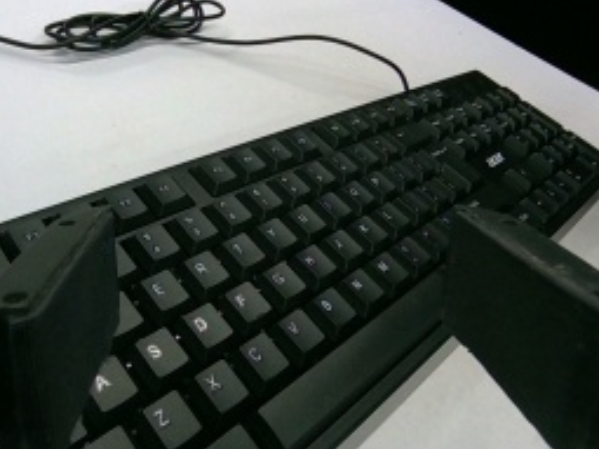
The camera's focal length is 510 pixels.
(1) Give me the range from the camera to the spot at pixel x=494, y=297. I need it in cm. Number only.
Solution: 9.0
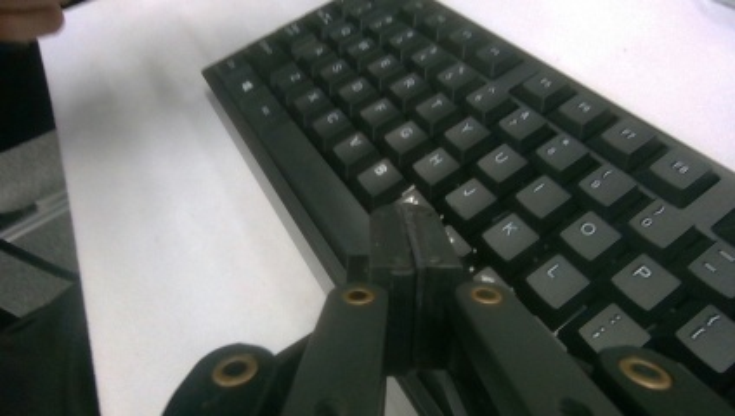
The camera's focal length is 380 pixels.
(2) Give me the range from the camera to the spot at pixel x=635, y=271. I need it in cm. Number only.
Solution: 10.8
